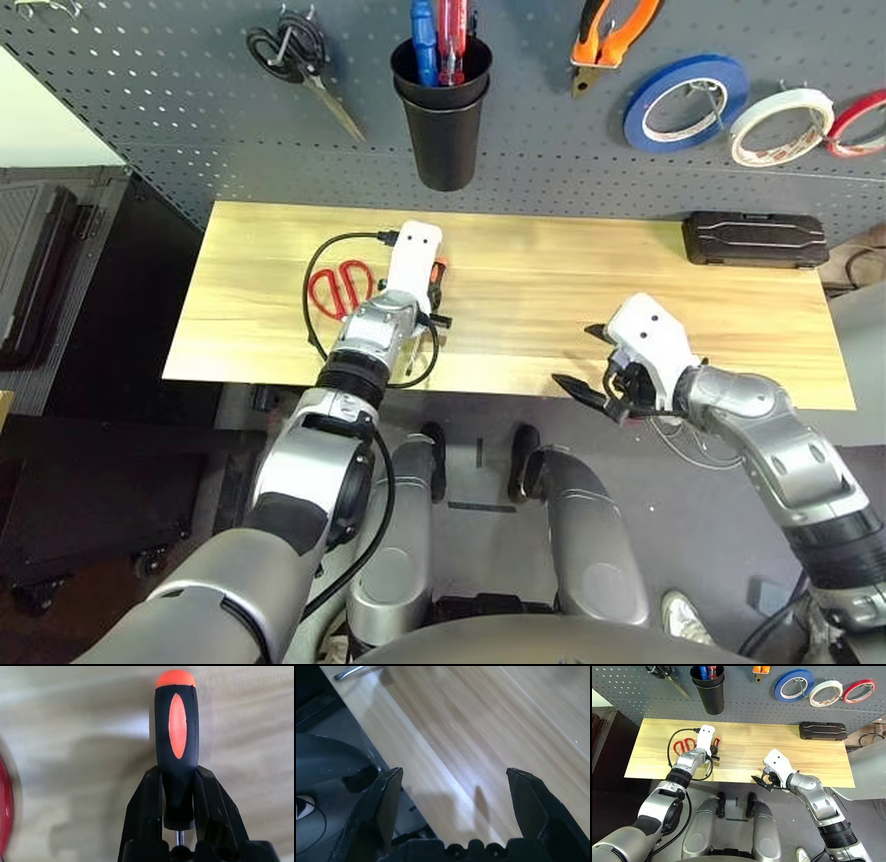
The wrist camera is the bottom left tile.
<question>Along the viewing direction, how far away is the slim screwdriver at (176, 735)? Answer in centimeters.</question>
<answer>10.4</answer>
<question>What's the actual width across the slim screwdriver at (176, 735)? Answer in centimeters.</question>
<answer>2.2</answer>
